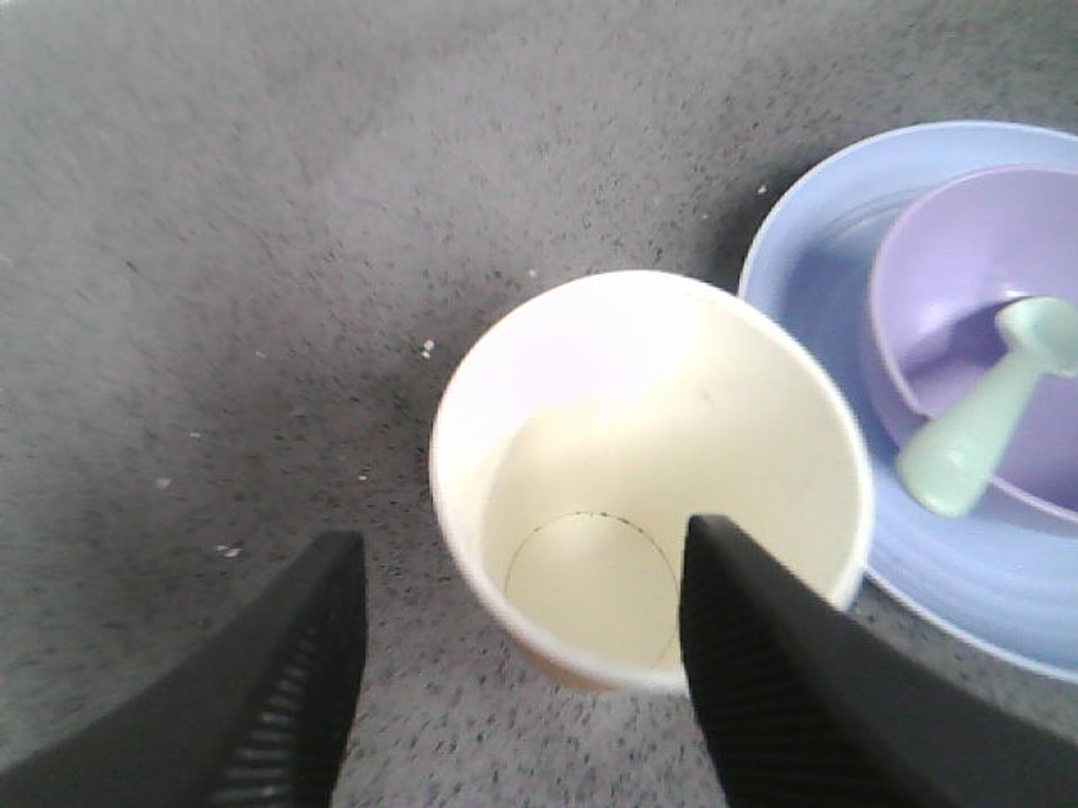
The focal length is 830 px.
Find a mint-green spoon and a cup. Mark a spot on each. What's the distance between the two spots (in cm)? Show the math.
Mint-green spoon: at (949, 462), depth: about 22.9 cm
Cup: at (634, 403), depth: about 21.4 cm
Difference in the image plane: about 9.0 cm
Depth difference = 22.9 - 21.4 = 1.5 cm
Total distance = sqrt(difference in the image plane^2 + depth difference^2) = sqrt(9.0^2 + 1.5^2) = 9.1 cm
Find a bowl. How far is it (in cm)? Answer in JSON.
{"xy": [989, 239], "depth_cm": 31.2}
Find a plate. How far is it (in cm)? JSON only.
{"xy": [994, 581], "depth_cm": 27.7}
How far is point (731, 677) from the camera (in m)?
0.100
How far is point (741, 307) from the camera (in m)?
0.189
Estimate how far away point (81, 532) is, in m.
0.298
